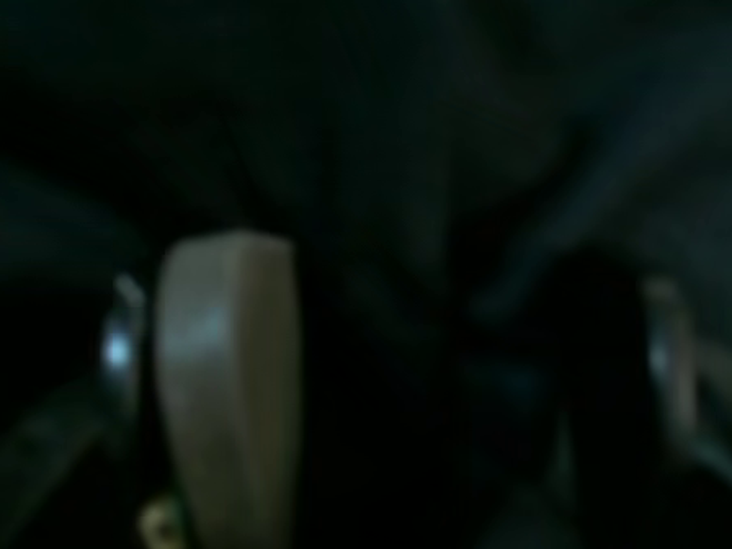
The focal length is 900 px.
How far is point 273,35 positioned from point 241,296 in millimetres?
41

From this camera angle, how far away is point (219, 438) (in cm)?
8.6

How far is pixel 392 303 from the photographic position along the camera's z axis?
0.114 m

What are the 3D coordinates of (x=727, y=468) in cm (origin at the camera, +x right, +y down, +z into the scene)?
(3.2, 1.7, 7.6)

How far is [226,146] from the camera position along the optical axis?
0.383ft

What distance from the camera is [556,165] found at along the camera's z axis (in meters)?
0.118

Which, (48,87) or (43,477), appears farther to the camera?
(48,87)

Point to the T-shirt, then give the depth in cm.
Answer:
(656, 110), 11.7 cm

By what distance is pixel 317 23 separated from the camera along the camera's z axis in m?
0.115

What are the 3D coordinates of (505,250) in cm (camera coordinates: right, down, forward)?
(1.8, -0.3, 11.6)

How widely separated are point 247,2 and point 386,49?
1.8 centimetres

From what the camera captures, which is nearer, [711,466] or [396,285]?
[711,466]

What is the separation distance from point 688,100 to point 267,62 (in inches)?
2.14

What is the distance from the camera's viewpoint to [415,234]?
11.4 cm

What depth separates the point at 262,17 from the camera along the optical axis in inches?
4.57

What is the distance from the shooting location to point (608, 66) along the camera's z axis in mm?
120
